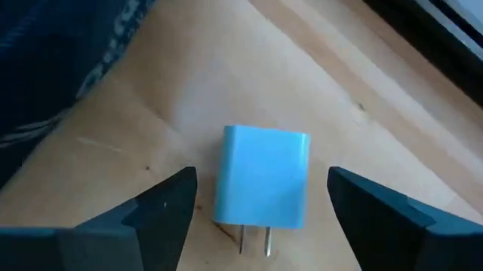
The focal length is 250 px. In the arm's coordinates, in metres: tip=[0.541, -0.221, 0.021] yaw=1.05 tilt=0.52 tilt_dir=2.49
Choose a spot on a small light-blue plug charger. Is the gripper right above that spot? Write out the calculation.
Small light-blue plug charger: pixel (263, 184)
Where the gripper would land: (265, 177)
Gap right in the image ≈ -0.002 m
Gap up in the image ≈ -0.002 m
Image right, in the arm's axes = (cos(yaw), sin(yaw)) = (cos(1.05), sin(1.05)) = (0.498, 0.867)
Image up, in the arm's axes = (-sin(yaw), cos(yaw)) = (-0.867, 0.498)
Move = gap right × image right + gap up × image up = -0.002 × (0.498, 0.867) + (-0.002) × (-0.867, 0.498) = (0.001, -0.003) m
Target = tip + move = (0.541, -0.221) + (0.001, -0.003) = (0.542, -0.224) m
Distance to move = √(0.001² + (-0.003)²) = 0.003 m
Lined up (within 0.02 m)? 0.003 < 0.02, so yes
